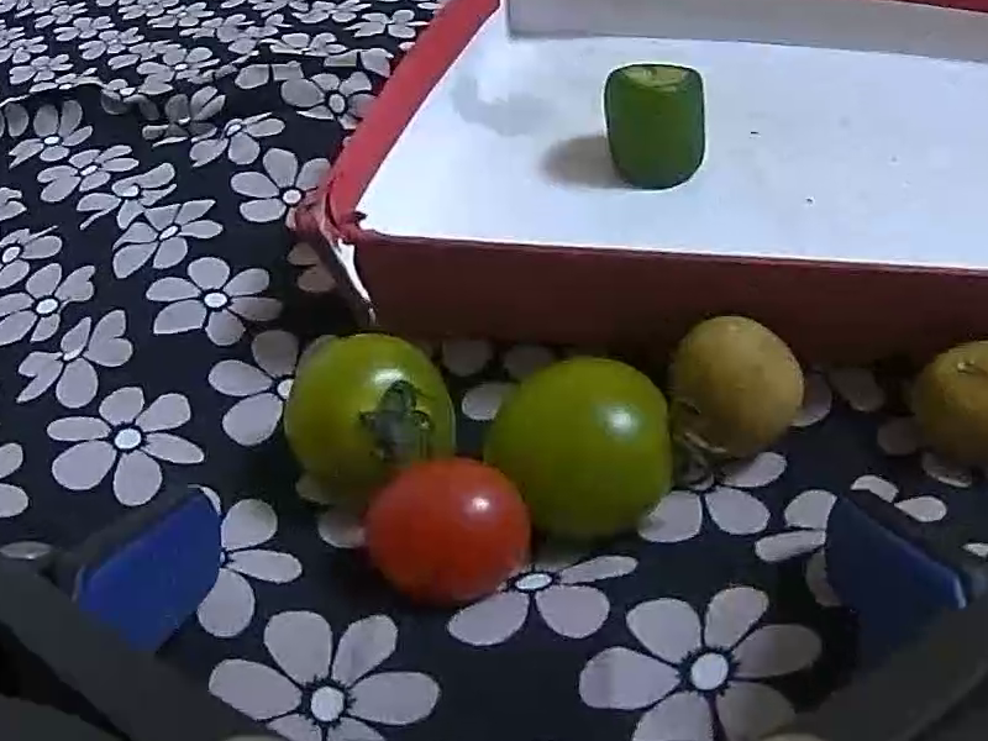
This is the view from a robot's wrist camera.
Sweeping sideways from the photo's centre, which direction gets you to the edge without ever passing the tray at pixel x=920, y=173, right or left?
left
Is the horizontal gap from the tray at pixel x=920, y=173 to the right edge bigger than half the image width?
no
